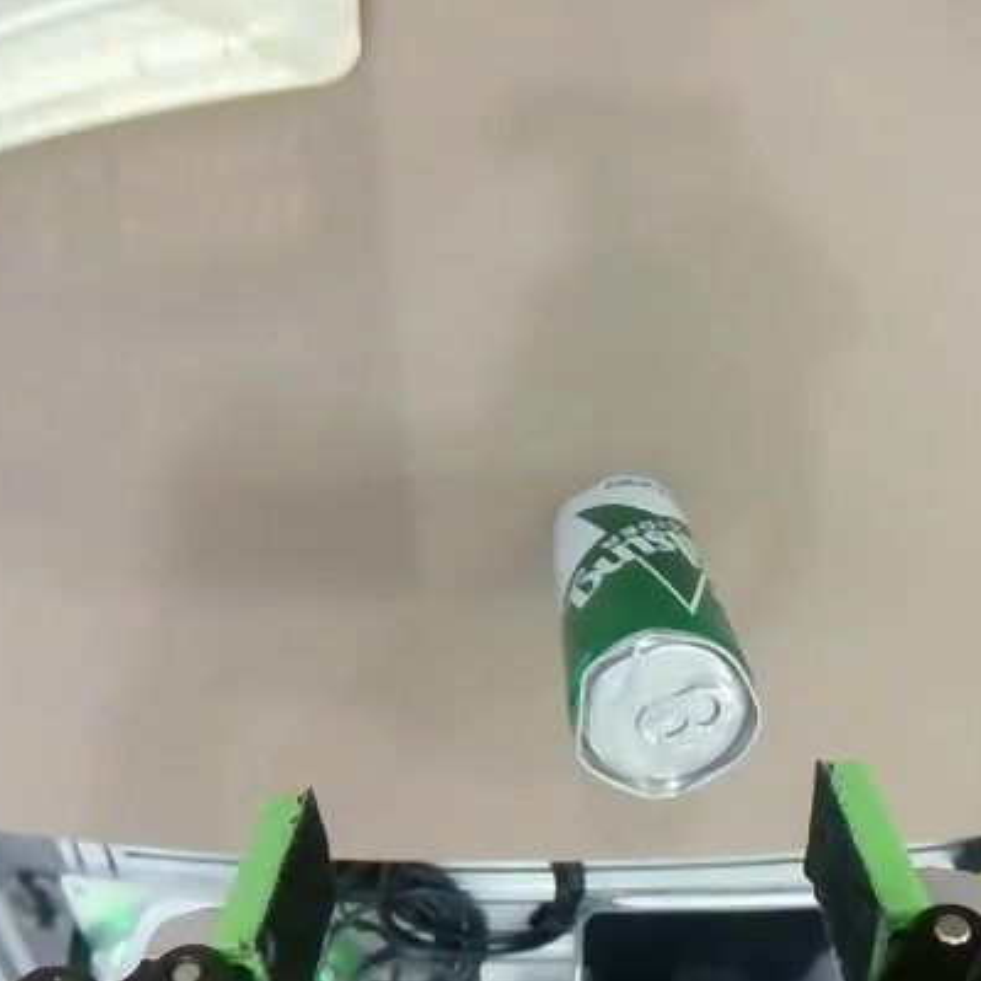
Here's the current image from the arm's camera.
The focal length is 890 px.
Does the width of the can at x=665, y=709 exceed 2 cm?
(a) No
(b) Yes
(b) Yes
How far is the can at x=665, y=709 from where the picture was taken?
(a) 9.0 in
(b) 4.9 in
(a) 9.0 in
